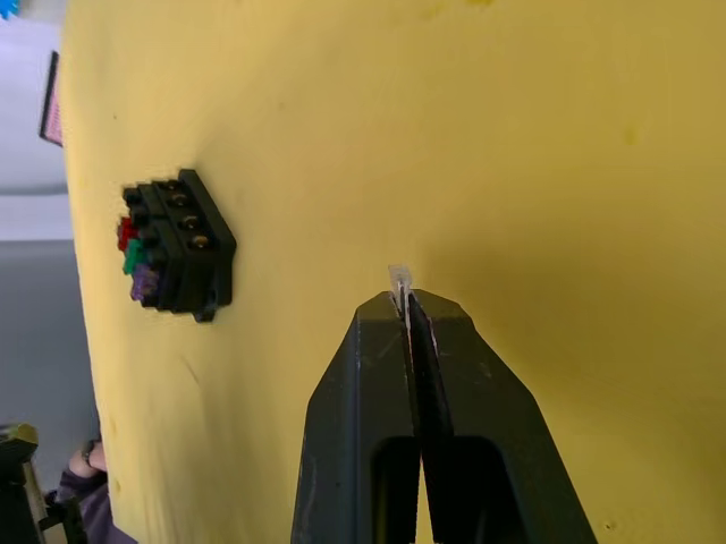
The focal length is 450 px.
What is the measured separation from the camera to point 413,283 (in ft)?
0.393

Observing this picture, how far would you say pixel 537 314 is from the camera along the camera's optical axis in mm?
95

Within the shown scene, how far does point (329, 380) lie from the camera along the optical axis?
0.231ft

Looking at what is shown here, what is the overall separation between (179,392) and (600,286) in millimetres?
256

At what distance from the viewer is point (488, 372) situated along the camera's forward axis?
0.069 m

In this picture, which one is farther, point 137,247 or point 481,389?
point 137,247

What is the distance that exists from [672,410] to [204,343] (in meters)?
0.213

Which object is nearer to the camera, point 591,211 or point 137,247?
point 591,211

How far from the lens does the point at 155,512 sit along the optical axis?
0.334 meters

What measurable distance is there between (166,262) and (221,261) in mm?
23

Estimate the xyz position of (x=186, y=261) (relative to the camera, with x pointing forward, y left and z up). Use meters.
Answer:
(0.185, 0.075, 0.003)

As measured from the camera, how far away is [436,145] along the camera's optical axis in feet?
0.373

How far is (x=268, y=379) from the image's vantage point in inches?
7.42

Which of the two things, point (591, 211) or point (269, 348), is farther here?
point (269, 348)

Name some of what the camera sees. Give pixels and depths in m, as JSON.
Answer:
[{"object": "pale fuse", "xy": [401, 278], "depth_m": 0.107}]

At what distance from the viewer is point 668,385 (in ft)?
0.261

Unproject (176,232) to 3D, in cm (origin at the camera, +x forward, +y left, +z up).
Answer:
(19.2, 8.2, 1.6)

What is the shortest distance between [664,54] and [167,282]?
0.595 ft
